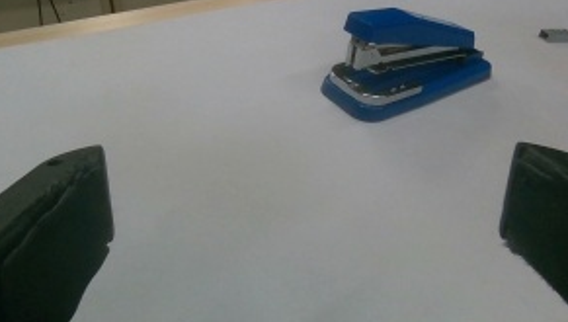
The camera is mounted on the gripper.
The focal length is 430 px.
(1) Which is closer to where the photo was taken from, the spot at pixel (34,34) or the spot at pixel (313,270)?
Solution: Comparing the spot at pixel (34,34) with the spot at pixel (313,270), the nearer to the camera is the spot at pixel (313,270).
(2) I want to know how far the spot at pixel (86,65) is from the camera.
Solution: The spot at pixel (86,65) sits 32.3 cm from the camera.
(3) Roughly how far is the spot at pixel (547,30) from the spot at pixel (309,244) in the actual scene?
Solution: In the real scene, the spot at pixel (547,30) and the spot at pixel (309,244) are separated by 34.7 cm, point to point.
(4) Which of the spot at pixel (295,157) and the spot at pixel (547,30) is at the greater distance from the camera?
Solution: Measured from the camera, the farther of the spot at pixel (295,157) and the spot at pixel (547,30) is the spot at pixel (547,30).
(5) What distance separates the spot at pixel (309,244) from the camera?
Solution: The spot at pixel (309,244) lies at roughly 20.1 cm from the camera.
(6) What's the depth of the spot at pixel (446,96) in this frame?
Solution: The distance between the camera and the spot at pixel (446,96) comes out to 30.8 cm.
